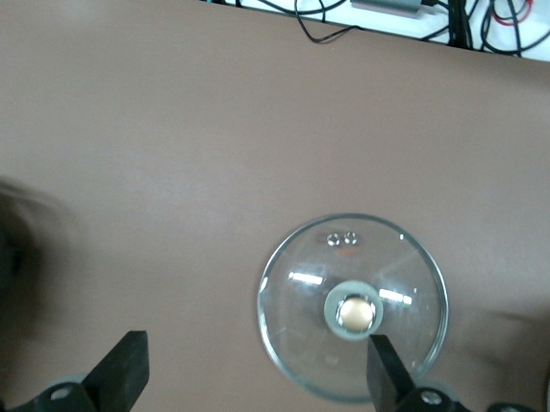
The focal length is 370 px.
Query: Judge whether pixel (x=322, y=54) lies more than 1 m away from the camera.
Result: no
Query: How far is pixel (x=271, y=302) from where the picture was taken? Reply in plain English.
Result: 0.48 m, roughly.
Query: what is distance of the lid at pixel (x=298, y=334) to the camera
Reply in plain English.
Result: The depth is 0.48 m.
